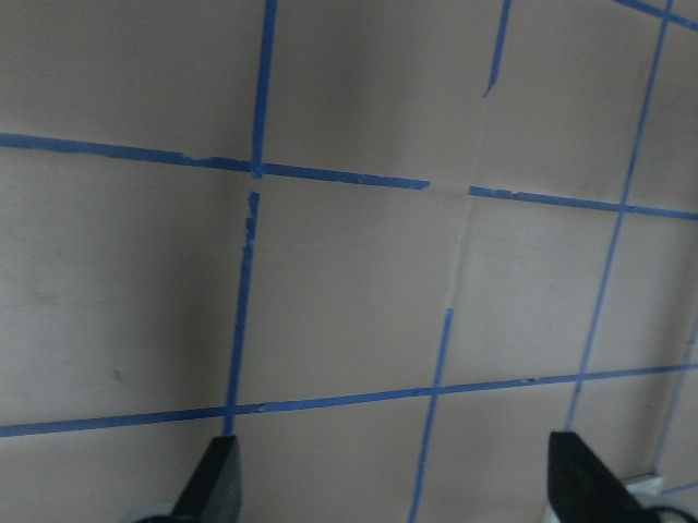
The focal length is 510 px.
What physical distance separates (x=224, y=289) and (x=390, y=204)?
0.659 feet

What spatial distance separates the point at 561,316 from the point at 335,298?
0.320 meters

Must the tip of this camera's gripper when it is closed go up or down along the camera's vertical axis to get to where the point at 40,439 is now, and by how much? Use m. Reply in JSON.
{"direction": "down", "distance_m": 0.088}

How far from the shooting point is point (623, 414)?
755mm

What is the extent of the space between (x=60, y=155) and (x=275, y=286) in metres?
0.214

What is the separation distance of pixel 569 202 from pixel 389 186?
0.242 m

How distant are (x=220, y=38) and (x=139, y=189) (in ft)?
0.466

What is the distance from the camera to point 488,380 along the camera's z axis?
0.648m

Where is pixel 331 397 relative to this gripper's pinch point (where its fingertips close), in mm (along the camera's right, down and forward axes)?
(-36, 92, 407)

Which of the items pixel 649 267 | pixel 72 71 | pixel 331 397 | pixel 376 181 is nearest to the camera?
pixel 72 71

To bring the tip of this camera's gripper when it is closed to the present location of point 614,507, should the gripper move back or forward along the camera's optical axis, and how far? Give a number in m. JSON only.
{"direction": "back", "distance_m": 0.050}

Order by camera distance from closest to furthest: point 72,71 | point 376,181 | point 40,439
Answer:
point 72,71 → point 40,439 → point 376,181

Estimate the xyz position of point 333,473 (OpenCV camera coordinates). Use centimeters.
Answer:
(-2.2, 24.9, 60.0)

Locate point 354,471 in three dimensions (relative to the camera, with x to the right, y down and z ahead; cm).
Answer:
(0.4, 25.1, 61.1)

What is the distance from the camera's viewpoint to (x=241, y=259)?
47.4cm

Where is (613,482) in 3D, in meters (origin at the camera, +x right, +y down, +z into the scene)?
(0.060, 0.051, 0.117)

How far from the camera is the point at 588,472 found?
122 mm

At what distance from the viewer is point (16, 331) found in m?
0.390

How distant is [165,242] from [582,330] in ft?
1.795

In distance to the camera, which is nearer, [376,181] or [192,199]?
[192,199]

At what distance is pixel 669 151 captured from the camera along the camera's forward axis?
2.167ft

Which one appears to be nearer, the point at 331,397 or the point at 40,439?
the point at 40,439

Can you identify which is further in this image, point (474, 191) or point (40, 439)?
point (474, 191)

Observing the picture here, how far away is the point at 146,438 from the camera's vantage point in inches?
18.30

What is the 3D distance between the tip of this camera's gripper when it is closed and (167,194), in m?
0.335

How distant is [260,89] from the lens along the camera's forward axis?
44.6 cm

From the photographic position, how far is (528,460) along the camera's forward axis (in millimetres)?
703
